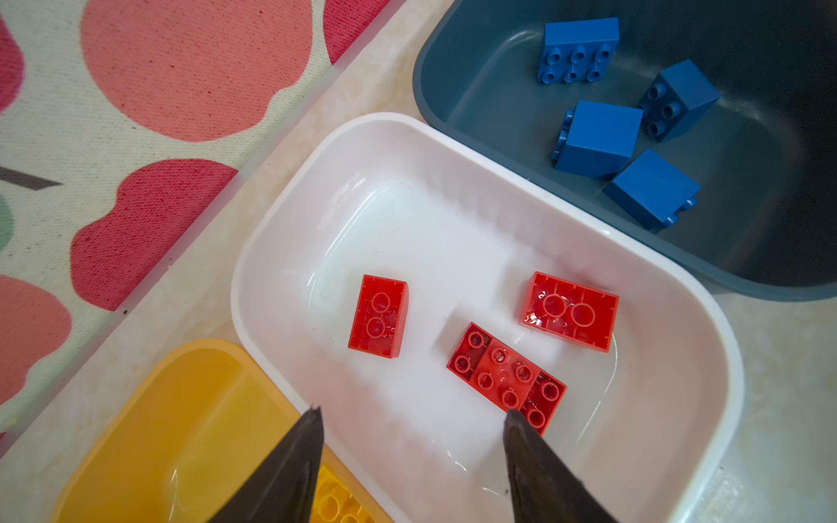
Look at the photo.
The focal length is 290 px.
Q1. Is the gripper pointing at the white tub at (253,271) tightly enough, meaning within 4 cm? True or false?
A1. False

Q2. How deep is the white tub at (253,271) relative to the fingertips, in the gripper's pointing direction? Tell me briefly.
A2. Close to 10.2 cm.

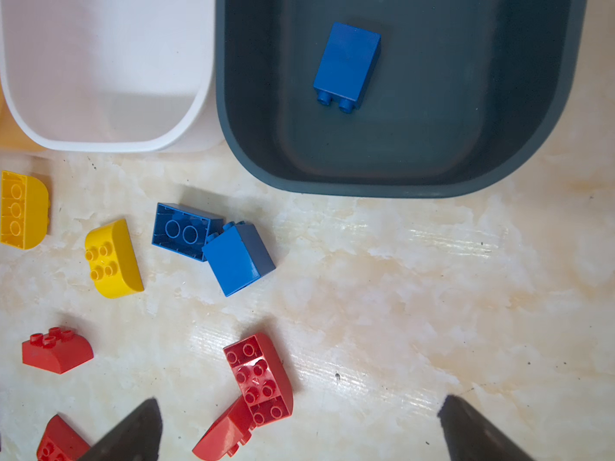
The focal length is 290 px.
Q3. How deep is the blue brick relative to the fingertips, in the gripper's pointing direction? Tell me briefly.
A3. Close to 15.0 cm.

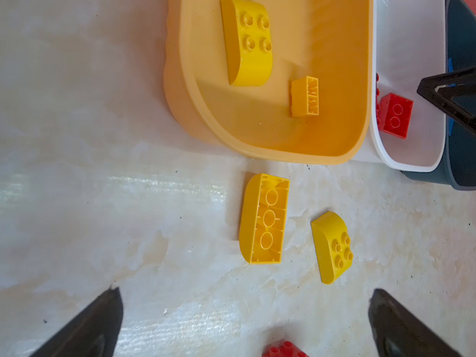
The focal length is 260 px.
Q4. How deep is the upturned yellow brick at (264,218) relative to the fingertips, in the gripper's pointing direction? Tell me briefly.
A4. Close to 10.3 cm.

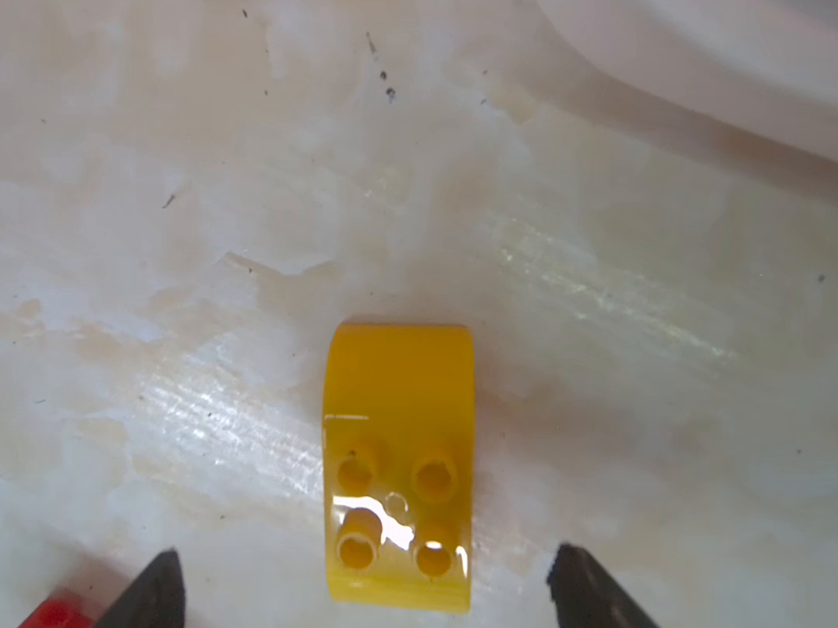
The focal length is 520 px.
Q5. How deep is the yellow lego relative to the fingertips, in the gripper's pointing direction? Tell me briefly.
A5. Close to 1.9 cm.

